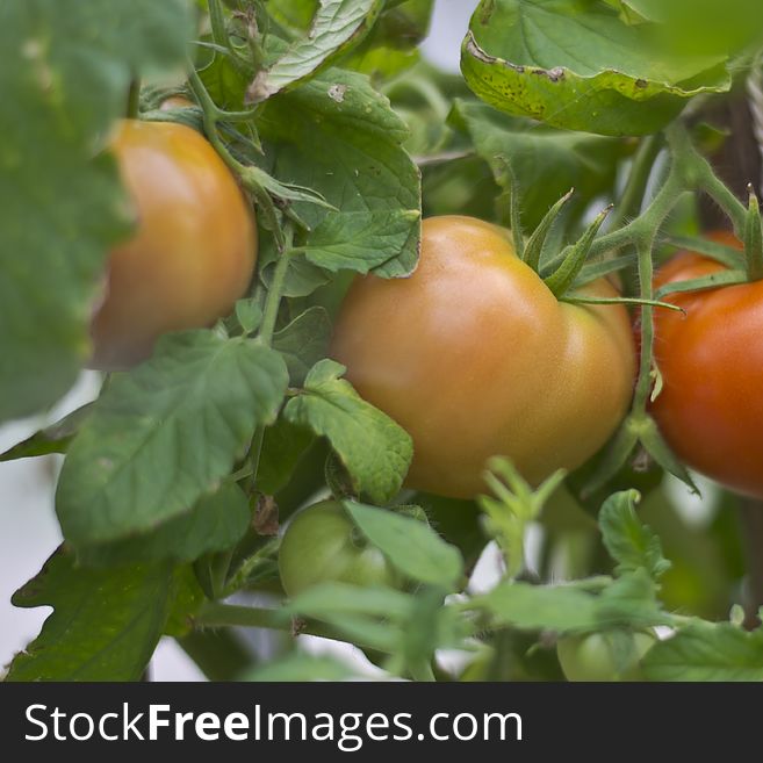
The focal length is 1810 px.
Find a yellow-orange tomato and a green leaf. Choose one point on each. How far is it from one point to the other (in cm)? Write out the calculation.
Yellow-orange tomato: at (484, 360), depth: about 43.0 cm
Green leaf: at (166, 436), depth: about 38.0 cm
Gap across the image: about 6.8 cm
Depth gap = 43.0 - 38.0 = 5.0 cm
Total distance = sqrt(gap across the image^2 + depth gap^2) = sqrt(6.8^2 + 5.0^2) = 8.4 cm
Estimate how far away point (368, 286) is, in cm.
44.0
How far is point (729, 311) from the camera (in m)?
0.470
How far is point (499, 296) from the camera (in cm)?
43.3
